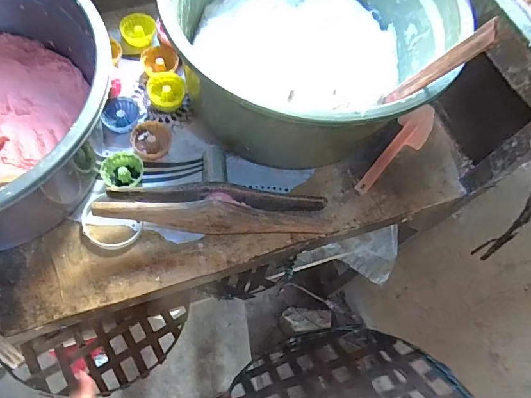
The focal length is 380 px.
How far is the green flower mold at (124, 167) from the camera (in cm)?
57.4
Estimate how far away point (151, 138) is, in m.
0.580
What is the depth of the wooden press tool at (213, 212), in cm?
52.6
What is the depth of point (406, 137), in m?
0.606
